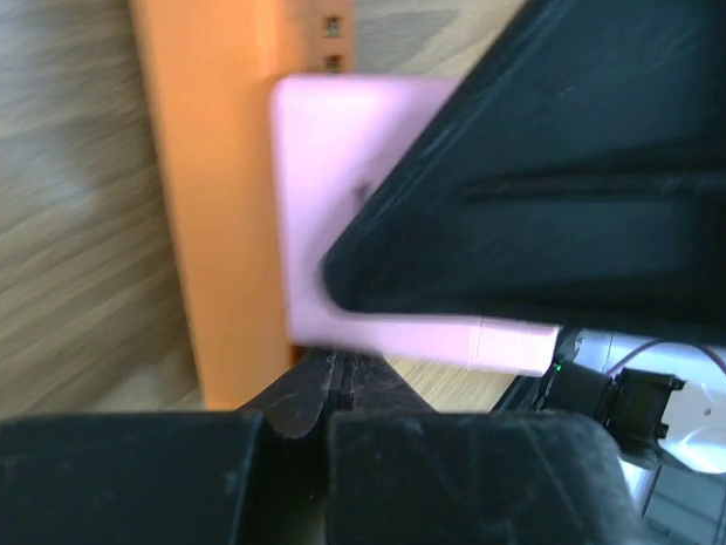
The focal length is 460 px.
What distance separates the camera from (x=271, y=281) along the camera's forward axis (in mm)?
113

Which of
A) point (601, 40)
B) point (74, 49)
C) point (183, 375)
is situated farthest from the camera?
point (183, 375)

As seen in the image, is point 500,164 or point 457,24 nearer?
point 500,164

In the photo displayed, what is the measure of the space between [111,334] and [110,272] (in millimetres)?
19

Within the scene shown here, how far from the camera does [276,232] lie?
10.8 cm

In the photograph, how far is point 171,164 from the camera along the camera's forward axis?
110mm

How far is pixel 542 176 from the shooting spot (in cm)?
6.9

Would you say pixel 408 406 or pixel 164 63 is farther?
pixel 164 63

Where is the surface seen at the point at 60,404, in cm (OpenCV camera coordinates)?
(-8.4, 3.7, 12.6)

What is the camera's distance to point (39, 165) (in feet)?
0.354

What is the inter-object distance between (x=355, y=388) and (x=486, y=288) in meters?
0.031

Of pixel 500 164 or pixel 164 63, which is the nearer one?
pixel 500 164

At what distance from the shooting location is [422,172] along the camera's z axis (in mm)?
76

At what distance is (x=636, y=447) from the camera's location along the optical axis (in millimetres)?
410

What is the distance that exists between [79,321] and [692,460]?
455 millimetres

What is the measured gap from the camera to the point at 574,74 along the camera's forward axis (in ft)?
0.209

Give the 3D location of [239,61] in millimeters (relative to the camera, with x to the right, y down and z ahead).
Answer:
(-26, -44, 96)

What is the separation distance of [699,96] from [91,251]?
13.4 centimetres

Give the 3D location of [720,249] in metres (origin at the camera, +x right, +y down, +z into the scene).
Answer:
(0.052, -0.003, 0.065)

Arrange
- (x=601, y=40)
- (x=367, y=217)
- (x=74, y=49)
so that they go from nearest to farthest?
(x=601, y=40) → (x=367, y=217) → (x=74, y=49)

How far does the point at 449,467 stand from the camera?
0.031 metres

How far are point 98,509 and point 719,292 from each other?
0.258ft

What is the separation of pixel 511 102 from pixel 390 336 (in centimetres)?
5.8
